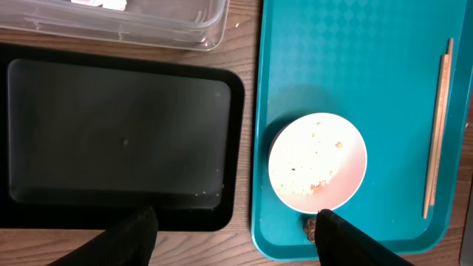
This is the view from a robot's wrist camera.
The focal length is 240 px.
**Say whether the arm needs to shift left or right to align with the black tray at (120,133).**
left

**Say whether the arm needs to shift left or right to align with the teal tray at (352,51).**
right

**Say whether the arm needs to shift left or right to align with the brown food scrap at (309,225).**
right

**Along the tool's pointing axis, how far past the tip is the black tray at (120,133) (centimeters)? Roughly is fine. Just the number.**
19

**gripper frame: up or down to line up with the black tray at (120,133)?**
down

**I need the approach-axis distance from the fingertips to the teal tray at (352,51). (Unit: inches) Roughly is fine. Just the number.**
10

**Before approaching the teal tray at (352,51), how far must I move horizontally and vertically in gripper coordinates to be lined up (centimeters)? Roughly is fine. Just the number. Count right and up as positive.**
(15, 3)

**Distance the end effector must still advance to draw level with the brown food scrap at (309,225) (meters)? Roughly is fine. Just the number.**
0.16

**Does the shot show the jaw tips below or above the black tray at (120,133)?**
below

